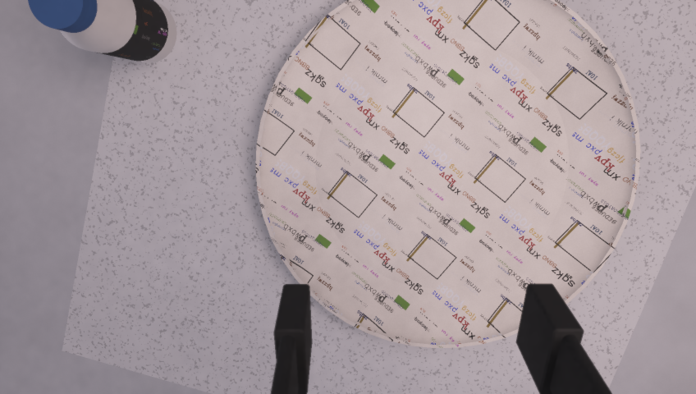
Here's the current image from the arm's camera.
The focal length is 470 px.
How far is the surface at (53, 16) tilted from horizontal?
0 degrees
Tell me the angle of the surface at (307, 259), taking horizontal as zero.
23 degrees
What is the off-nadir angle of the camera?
11 degrees
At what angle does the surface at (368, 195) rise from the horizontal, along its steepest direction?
0 degrees
